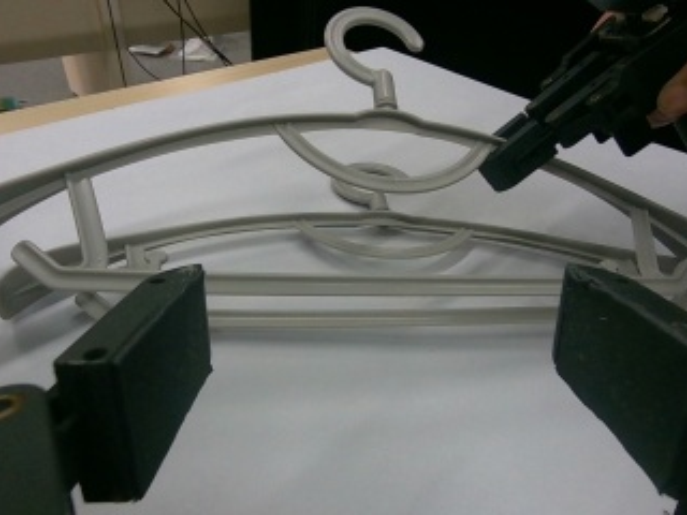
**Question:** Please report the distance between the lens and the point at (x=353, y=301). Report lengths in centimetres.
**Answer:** 27.7 centimetres

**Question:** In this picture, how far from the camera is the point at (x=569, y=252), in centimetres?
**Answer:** 31.7 centimetres

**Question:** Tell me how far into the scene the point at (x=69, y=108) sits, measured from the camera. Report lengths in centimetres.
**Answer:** 47.5 centimetres

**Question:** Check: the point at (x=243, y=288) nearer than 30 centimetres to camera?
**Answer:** yes

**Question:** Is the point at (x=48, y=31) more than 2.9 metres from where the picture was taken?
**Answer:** no

